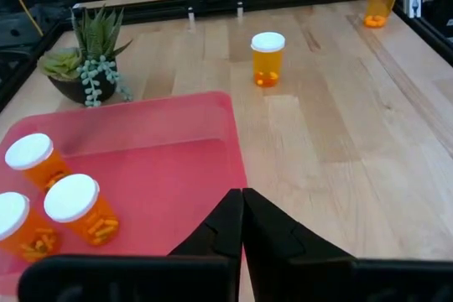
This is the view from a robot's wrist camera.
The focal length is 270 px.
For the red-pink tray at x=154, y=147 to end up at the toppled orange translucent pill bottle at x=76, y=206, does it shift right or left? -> left
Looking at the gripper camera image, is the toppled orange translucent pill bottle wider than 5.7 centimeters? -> no
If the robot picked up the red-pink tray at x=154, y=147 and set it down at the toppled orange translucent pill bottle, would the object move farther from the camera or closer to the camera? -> closer
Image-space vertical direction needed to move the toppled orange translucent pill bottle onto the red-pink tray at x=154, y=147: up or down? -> up
